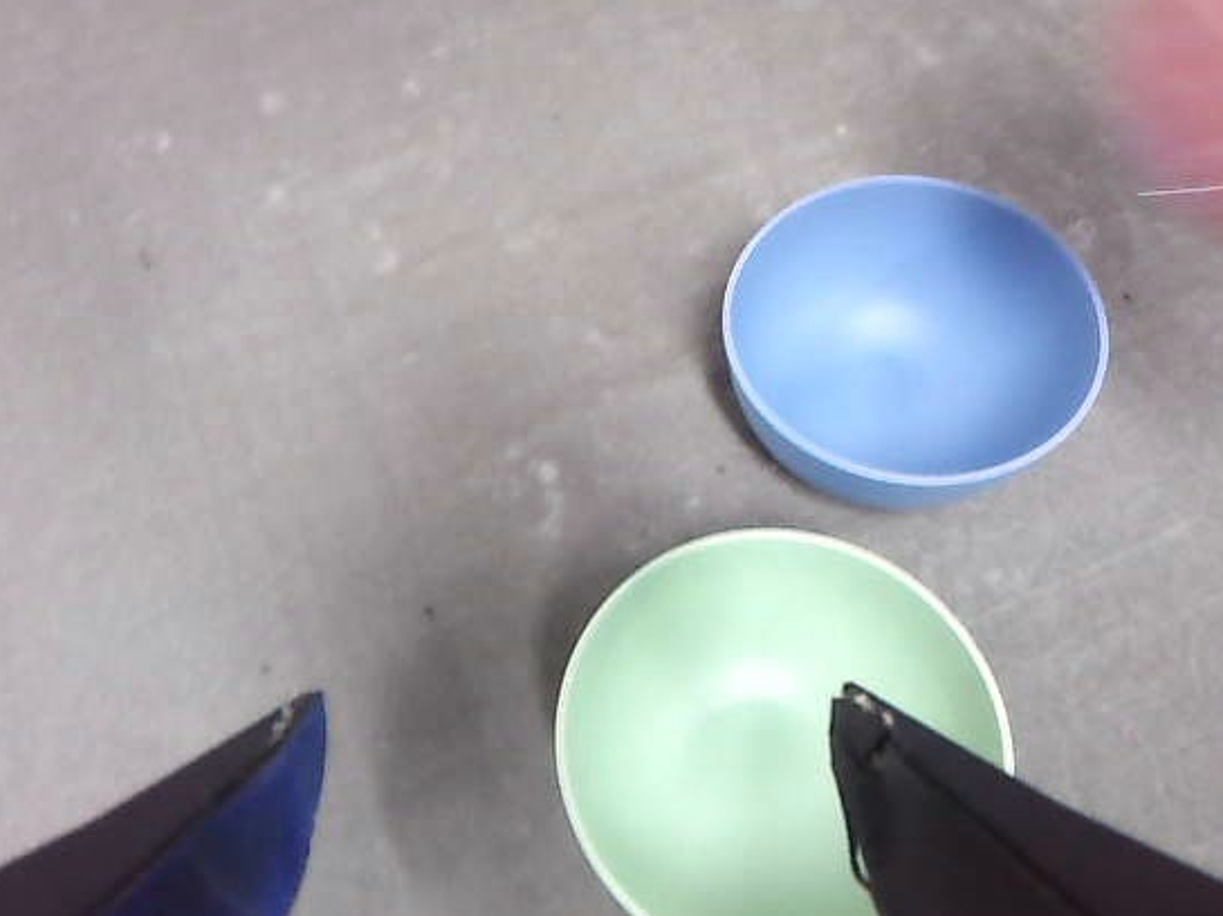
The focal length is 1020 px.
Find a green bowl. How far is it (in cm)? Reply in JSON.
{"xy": [705, 672], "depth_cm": 41.2}
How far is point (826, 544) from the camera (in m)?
0.374
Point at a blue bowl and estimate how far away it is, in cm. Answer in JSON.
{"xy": [914, 333], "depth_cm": 48.2}
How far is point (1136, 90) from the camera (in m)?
0.566
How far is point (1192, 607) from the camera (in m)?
0.425
